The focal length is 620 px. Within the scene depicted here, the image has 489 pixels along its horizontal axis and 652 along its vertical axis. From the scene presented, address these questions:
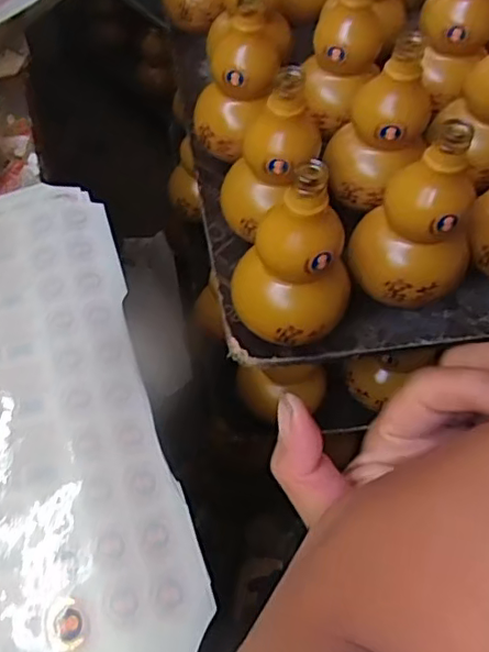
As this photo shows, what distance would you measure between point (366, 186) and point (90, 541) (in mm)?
433

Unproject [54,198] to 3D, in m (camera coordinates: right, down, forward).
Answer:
(-0.167, -0.112, 0.529)

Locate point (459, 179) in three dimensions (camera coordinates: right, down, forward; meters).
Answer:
(0.162, -0.111, 0.505)

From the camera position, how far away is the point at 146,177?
1184 mm

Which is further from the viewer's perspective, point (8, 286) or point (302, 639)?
point (8, 286)

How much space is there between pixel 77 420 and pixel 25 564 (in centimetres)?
9.9

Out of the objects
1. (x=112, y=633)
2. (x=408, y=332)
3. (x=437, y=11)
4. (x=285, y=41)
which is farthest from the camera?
(x=285, y=41)

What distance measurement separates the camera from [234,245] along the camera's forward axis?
25.24 inches

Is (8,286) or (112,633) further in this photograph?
(8,286)

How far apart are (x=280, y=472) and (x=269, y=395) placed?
1.451 ft

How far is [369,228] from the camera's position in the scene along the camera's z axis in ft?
1.92

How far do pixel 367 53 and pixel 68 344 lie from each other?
448 millimetres

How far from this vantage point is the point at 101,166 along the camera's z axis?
1.21 meters

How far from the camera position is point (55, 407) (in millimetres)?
423

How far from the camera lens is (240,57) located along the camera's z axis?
0.62 m

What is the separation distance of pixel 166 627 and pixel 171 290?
858mm

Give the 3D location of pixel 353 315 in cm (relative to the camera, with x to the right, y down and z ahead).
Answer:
(10.0, -1.0, 60.8)

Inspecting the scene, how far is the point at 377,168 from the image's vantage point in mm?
629

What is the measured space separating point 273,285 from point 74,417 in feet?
0.66

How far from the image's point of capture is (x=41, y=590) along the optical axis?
354 mm

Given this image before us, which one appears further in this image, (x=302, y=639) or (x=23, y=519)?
(x=23, y=519)

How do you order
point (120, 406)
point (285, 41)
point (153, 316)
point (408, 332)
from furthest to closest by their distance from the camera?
point (153, 316)
point (285, 41)
point (408, 332)
point (120, 406)

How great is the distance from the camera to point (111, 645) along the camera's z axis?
337mm
